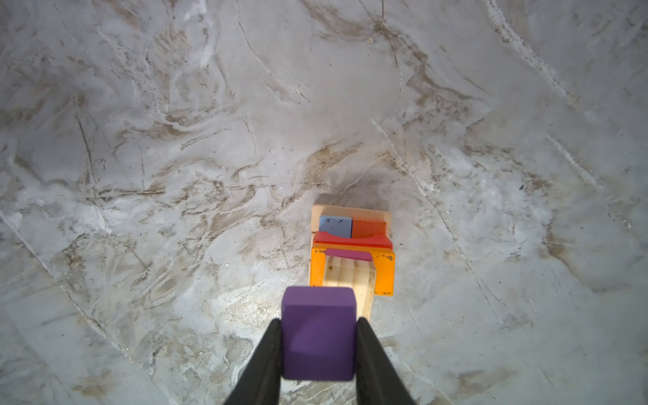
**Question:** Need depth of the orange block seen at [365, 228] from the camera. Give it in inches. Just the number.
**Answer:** 7.8

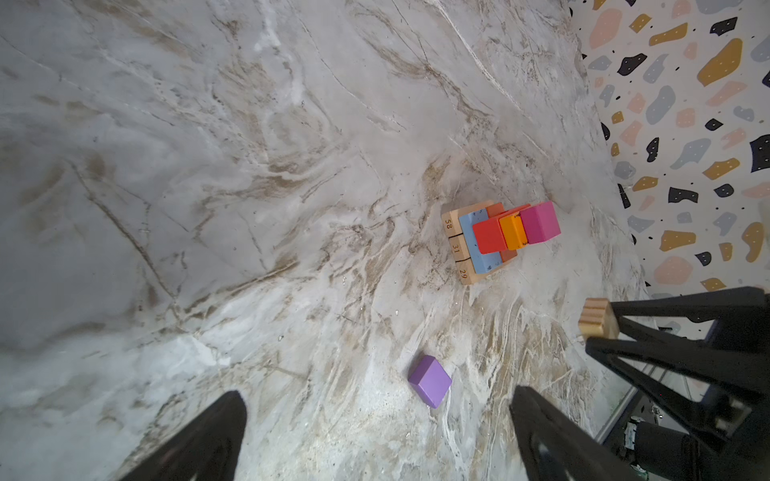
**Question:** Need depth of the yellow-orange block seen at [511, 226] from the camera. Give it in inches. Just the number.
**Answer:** 9.6

